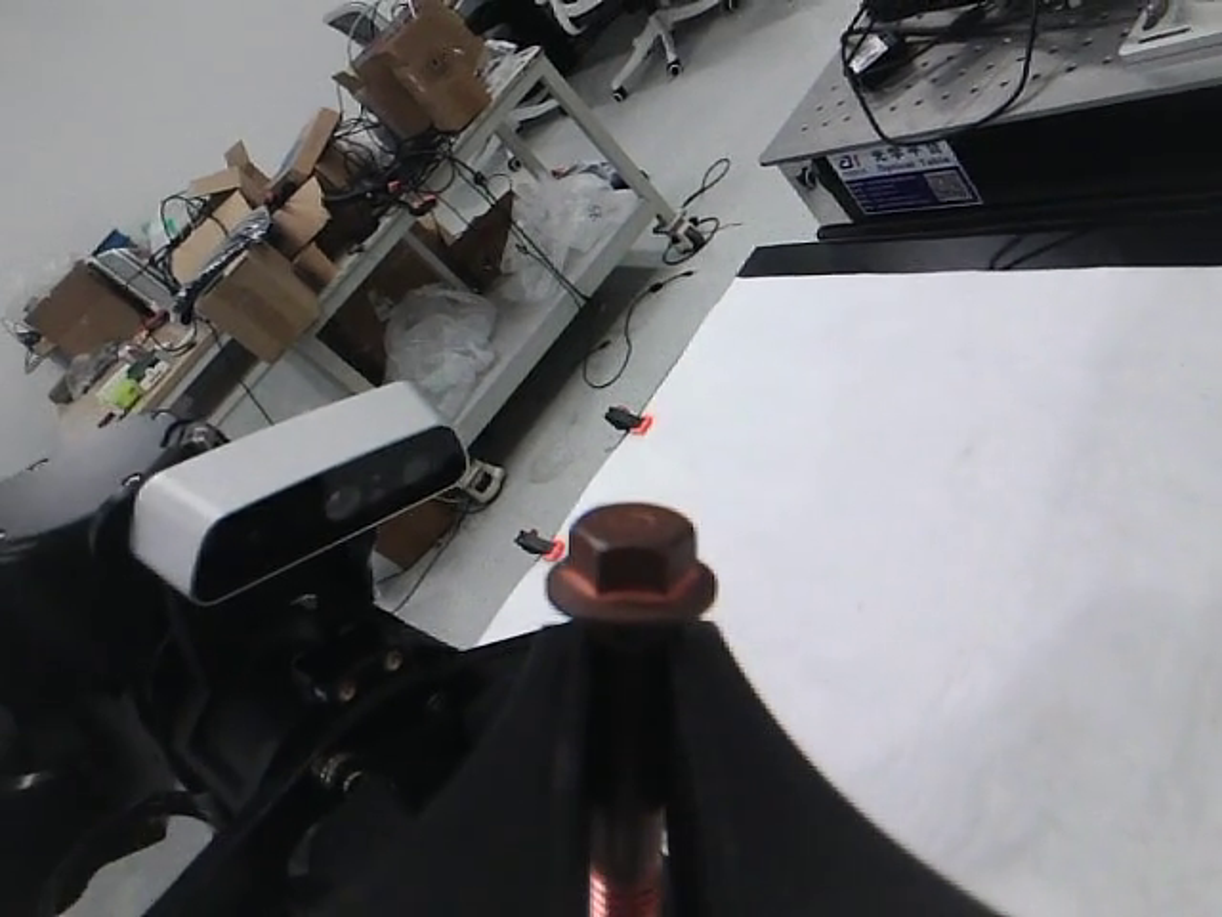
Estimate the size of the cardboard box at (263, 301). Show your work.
True size ≈ 21.2 cm
Edge pixels: (230, 335), (292, 273)
Size in the image = √((292 - 230)² + (335 - 273)²) = 88 px
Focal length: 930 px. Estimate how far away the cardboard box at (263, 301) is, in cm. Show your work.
Distance from the camera = focal length × true size / size in the image = 930 × 21.2 / 88 = 224.0 cm
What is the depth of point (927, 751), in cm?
43.5
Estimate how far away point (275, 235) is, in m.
2.459
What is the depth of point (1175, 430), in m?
0.460
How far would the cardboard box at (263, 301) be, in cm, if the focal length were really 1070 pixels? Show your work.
Distance from the camera = focal length × true size / size in the image = 1070 × 21.2 / 88 = 257.8 cm
